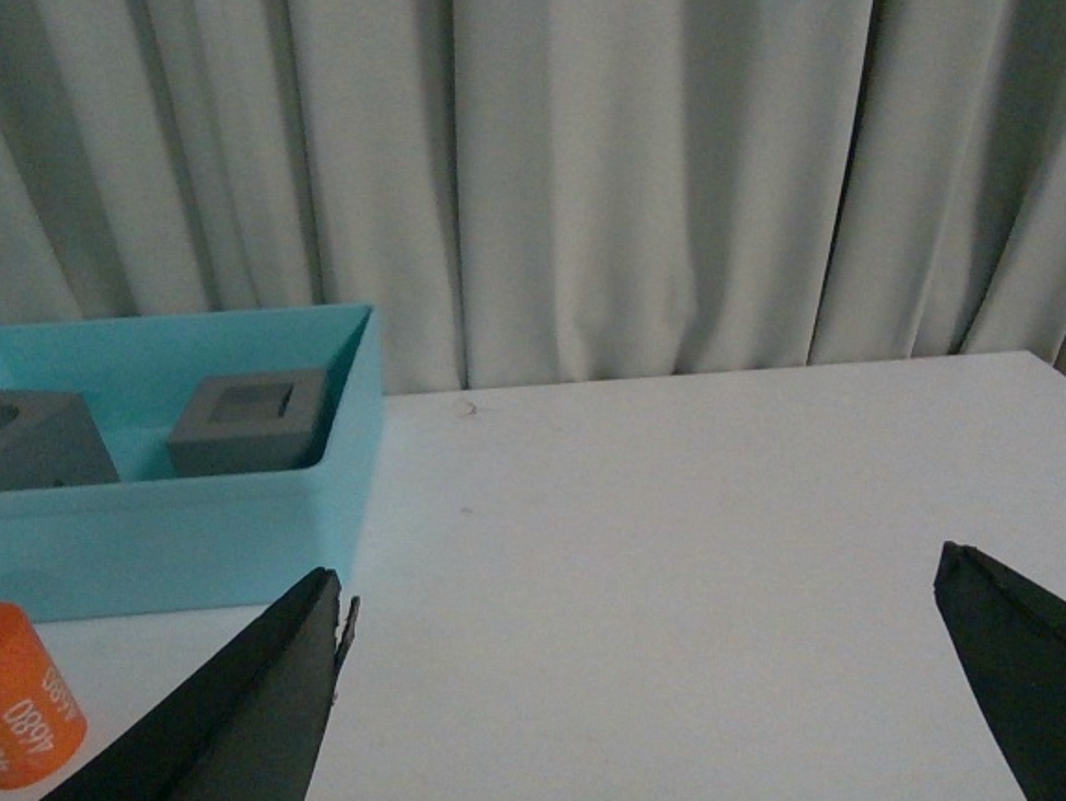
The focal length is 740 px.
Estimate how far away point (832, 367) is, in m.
0.714
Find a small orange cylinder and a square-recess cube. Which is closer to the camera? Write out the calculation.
Small orange cylinder: pixel (17, 716), depth ≈ 34.3 cm
Square-recess cube: pixel (244, 422), depth ≈ 48.7 cm
Depths: 34.3 < 48.7
Closer: small orange cylinder
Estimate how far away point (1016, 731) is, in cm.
8.6
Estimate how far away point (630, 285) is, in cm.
65.6
